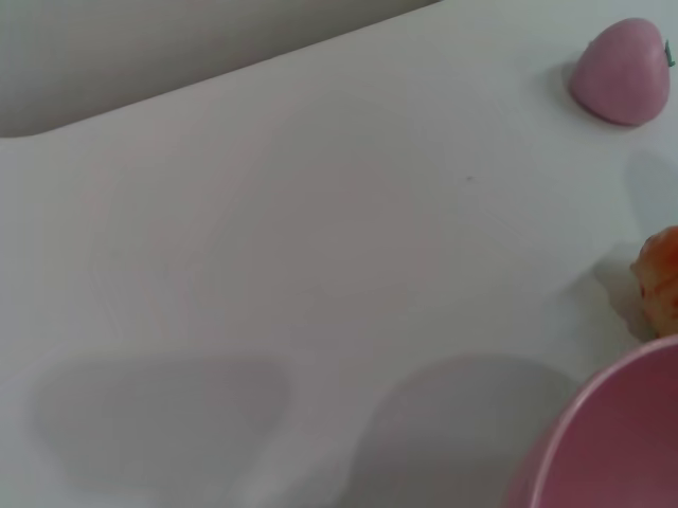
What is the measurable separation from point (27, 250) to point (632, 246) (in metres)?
0.322

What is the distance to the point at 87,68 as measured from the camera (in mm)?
366

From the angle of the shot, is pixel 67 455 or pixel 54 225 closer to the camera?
pixel 67 455

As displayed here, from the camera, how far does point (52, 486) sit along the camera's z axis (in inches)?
10.06

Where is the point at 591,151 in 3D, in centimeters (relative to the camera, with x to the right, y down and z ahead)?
(16.3, -6.6, 40.8)

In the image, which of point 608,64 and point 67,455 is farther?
point 608,64

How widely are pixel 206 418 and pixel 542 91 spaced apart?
12.05 inches

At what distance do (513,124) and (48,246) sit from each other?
0.921 ft

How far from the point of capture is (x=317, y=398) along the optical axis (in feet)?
0.956

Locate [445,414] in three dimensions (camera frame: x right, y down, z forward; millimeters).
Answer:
(52, 72, 297)

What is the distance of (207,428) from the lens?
27.7cm

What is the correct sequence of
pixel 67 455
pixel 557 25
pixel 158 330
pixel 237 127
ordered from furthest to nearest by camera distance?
pixel 557 25 → pixel 237 127 → pixel 158 330 → pixel 67 455

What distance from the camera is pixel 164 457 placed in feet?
0.878

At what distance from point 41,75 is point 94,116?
0.034 metres

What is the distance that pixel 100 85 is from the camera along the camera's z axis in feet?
1.242

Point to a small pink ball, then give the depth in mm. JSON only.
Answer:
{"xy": [621, 85], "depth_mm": 403}

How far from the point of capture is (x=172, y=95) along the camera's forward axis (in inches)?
14.91

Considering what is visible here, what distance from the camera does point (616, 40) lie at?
0.403 metres
